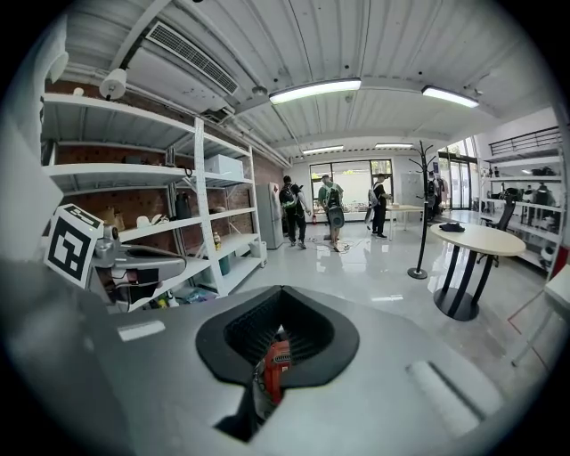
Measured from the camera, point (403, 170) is 12.9 ft away.
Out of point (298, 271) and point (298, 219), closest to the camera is point (298, 271).
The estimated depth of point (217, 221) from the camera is 6.9 ft.
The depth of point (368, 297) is 4.0 ft.
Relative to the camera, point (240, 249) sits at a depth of 8.5 ft.
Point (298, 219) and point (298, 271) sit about 4.0 ft from each other.
